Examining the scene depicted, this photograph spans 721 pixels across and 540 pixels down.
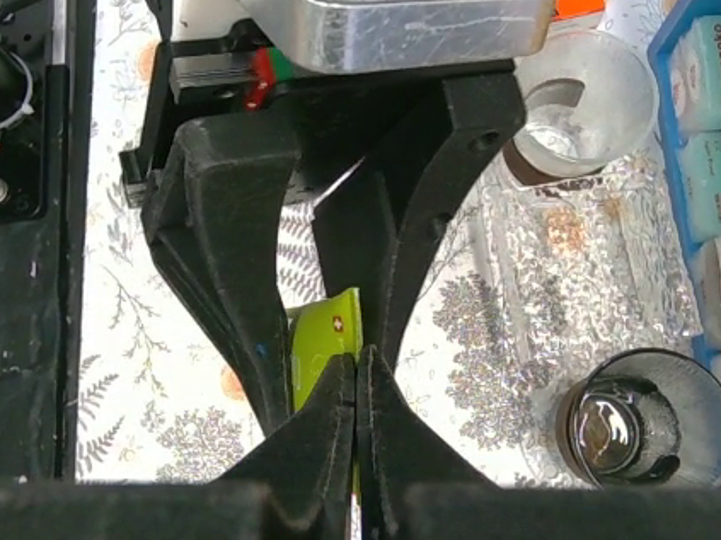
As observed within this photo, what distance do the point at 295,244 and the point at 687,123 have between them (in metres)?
0.281

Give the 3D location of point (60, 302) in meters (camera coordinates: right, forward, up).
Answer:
(-0.218, 0.485, -0.024)

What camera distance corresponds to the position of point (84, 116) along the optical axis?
20.42 inches

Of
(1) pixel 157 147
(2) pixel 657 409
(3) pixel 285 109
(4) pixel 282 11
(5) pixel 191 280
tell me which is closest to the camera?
(4) pixel 282 11

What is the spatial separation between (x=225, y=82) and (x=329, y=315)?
5.8cm

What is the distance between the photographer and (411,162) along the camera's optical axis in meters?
0.162

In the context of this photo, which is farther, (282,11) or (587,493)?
(282,11)

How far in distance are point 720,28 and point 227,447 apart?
0.422 metres

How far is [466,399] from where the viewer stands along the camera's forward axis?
17.64 inches

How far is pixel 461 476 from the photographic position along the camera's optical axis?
0.266 feet

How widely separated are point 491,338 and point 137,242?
26.3 cm

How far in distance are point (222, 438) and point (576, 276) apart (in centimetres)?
26.7

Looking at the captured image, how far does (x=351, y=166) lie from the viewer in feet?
0.620

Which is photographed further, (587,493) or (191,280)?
(191,280)

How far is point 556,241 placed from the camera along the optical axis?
469 mm

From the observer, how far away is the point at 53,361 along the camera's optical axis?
0.475 meters

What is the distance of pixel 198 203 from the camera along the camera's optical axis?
0.138 metres

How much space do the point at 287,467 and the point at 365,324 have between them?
116 millimetres

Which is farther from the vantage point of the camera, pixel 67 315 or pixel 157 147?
pixel 67 315

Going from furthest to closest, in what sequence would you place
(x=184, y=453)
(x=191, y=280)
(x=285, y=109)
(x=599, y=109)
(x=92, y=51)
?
(x=92, y=51) > (x=184, y=453) > (x=599, y=109) > (x=191, y=280) > (x=285, y=109)

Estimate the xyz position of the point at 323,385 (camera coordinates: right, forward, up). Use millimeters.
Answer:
(-7, 120, -21)

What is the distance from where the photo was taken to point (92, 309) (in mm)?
479

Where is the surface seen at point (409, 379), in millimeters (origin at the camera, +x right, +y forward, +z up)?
(33, 454, -74)
